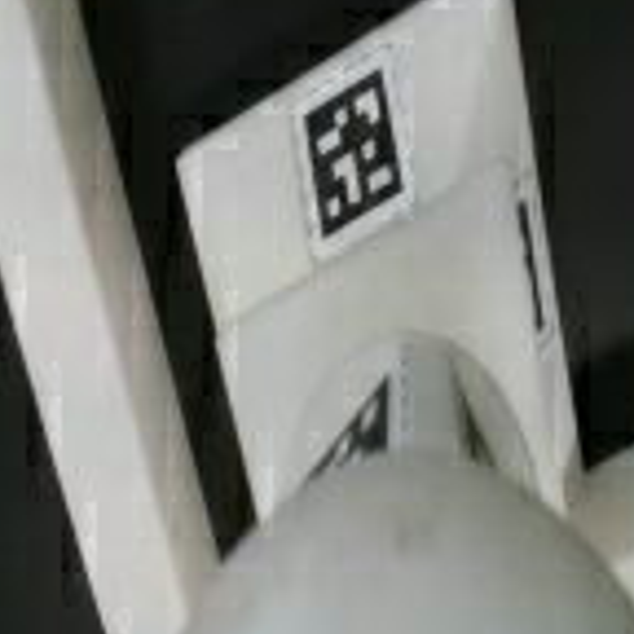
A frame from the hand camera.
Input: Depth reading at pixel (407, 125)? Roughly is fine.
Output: 168 mm.
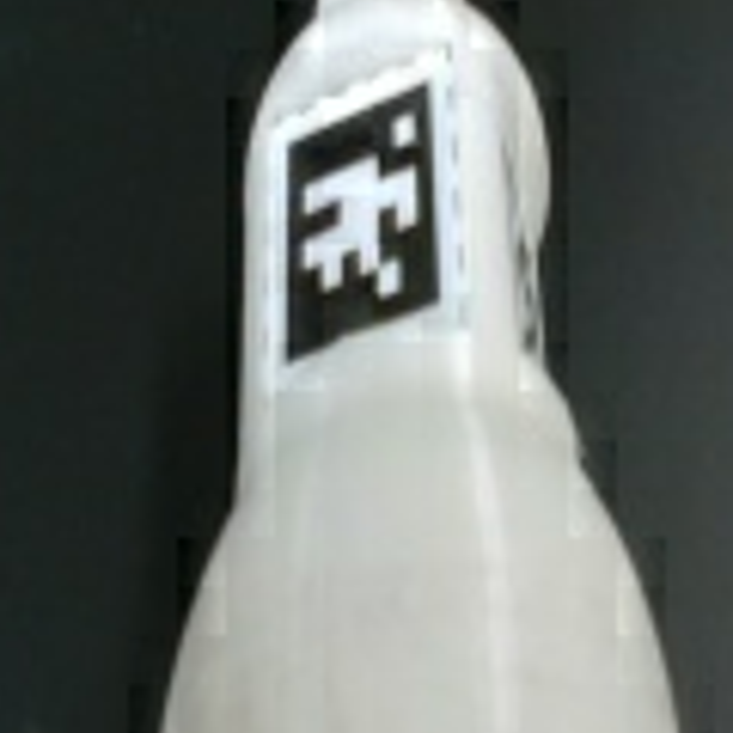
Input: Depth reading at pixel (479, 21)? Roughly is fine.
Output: 128 mm.
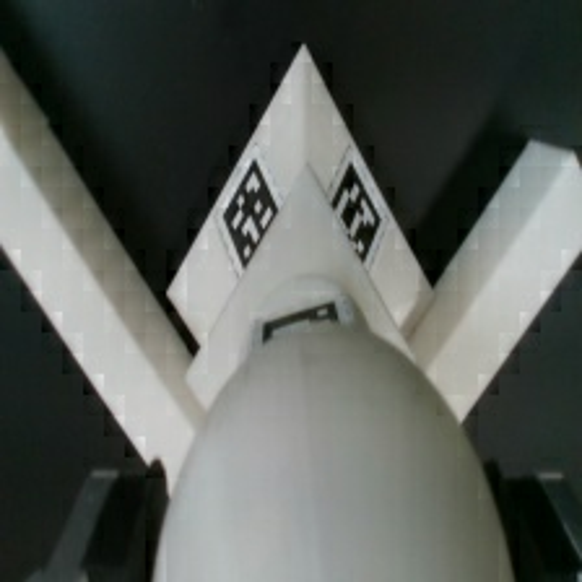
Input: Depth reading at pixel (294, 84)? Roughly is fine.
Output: 171 mm.
